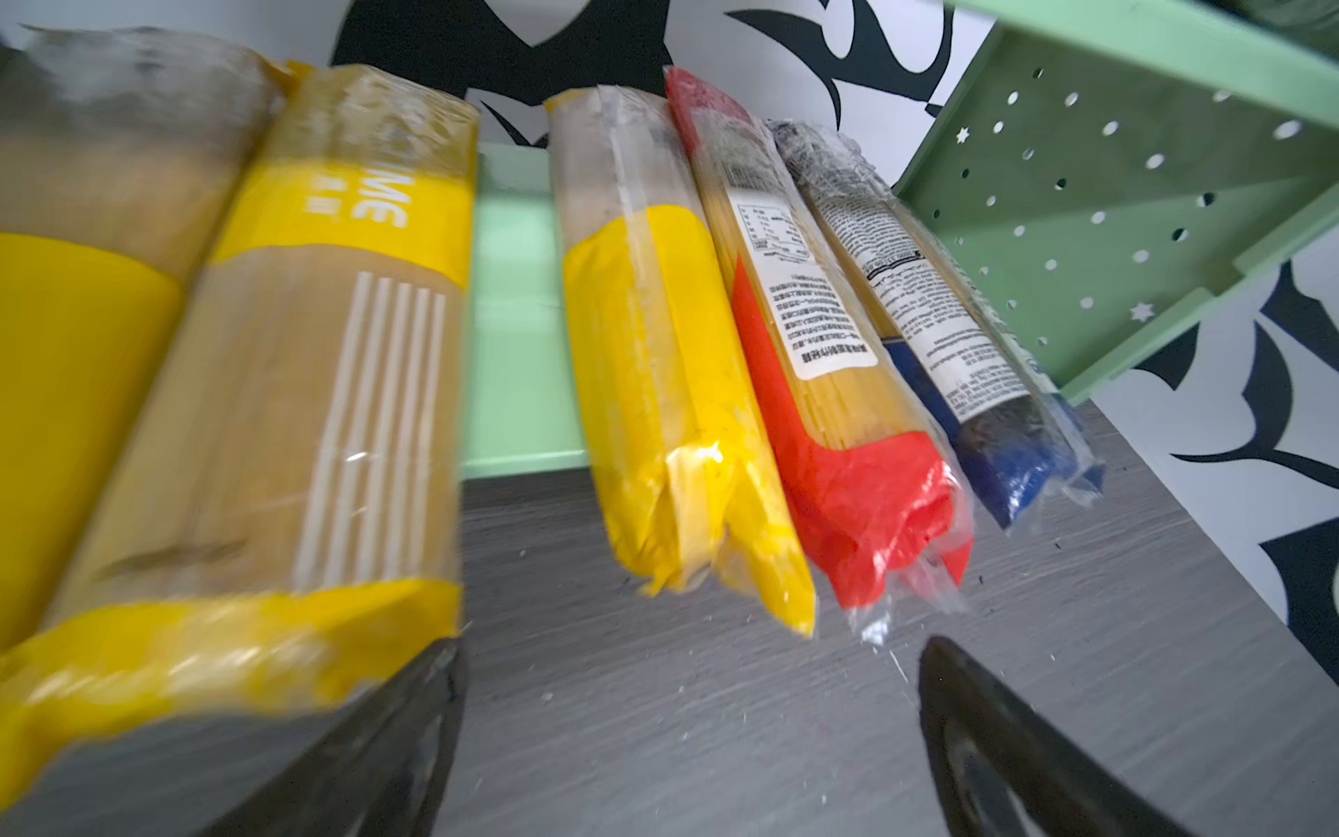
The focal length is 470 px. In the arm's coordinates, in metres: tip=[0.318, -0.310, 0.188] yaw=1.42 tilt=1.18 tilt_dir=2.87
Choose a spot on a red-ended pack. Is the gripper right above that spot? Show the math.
Red-ended pack: pixel (881, 503)
Spot straight below the gripper: (585, 758)
Gap right in the image ≈ 0.067 m
Gap up in the image ≈ 0.049 m
Image right, in the arm's axes = (cos(yaw), sin(yaw)) = (cos(1.42), sin(1.42)) = (0.150, 0.989)
Image up, in the arm's axes = (-sin(yaw), cos(yaw)) = (-0.989, 0.150)
Move = gap right · image right + gap up · image up = 0.067 · (0.150, 0.989) + 0.049 · (-0.989, 0.150) = (-0.038, 0.074) m
Target = tip + move = (0.318, -0.310) + (-0.038, 0.074) = (0.280, -0.236) m
Distance to move = √((-0.038)² + 0.074²) = 0.083 m
Lined up (within 0.02 m)? 0.083 ≥ 0.02, so no
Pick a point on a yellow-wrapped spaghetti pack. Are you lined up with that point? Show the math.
Yellow-wrapped spaghetti pack: pixel (676, 437)
Spot straight below the gripper: (585, 758)
Gap right in the image ≈ 0.000 m
Gap up in the image ≈ 0.057 m
Image right, in the arm's axes = (cos(yaw), sin(yaw)) = (cos(1.42), sin(1.42)) = (0.150, 0.989)
Image up, in the arm's axes = (-sin(yaw), cos(yaw)) = (-0.989, 0.150)
Move = gap right · image right + gap up · image up = 0.000 · (0.150, 0.989) + 0.057 · (-0.989, 0.150) = (-0.056, 0.009) m
Target = tip + move = (0.318, -0.310) + (-0.056, 0.009) = (0.262, -0.301) m
Distance to move = √((-0.056)² + 0.009²) = 0.057 m
Lined up (within 0.02 m)? 0.057 ≥ 0.02, so no
